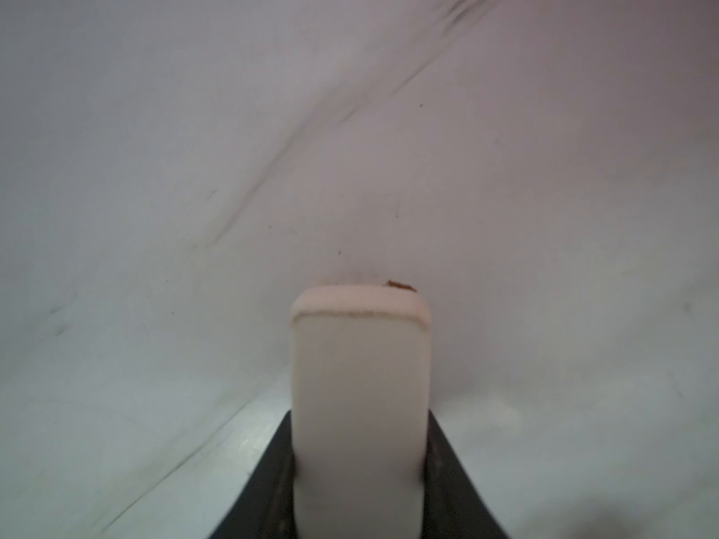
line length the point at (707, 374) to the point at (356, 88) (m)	0.148
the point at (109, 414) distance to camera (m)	0.115
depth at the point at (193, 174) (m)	0.101
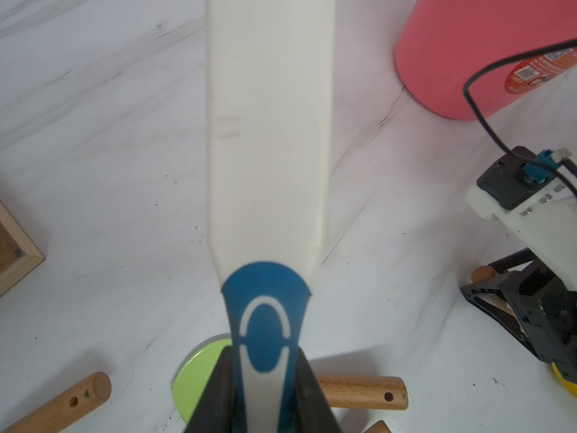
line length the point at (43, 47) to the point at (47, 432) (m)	0.365
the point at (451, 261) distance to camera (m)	0.312
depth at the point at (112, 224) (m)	0.251
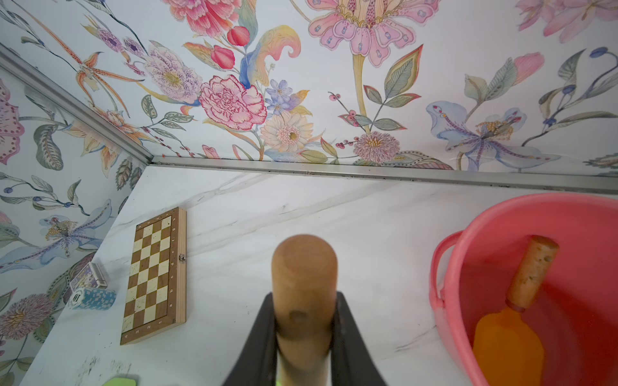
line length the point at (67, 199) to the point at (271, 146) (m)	0.552
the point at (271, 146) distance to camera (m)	0.527
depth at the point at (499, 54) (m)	0.264
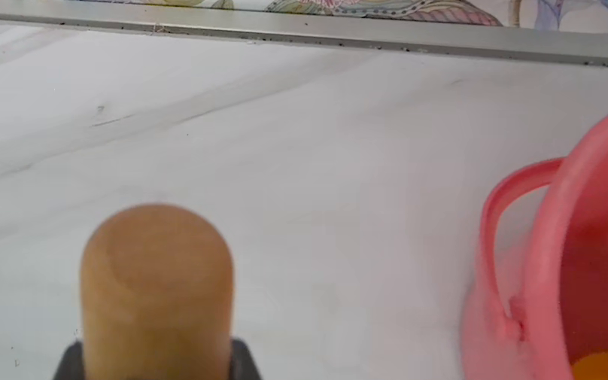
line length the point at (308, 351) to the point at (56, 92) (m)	0.292
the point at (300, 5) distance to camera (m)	0.481
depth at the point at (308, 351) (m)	0.389
